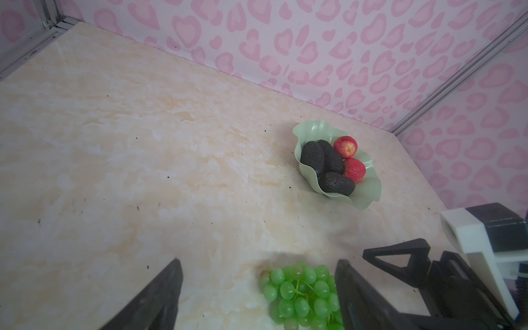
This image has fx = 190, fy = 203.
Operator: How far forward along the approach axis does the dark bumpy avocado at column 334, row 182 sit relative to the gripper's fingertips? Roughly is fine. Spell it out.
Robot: twenty-six centimetres
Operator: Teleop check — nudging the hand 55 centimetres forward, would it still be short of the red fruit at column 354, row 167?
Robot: no
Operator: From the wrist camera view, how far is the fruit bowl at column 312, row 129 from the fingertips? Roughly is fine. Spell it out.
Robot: forty-two centimetres
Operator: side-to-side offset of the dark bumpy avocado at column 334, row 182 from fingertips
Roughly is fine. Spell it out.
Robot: right sixteen centimetres
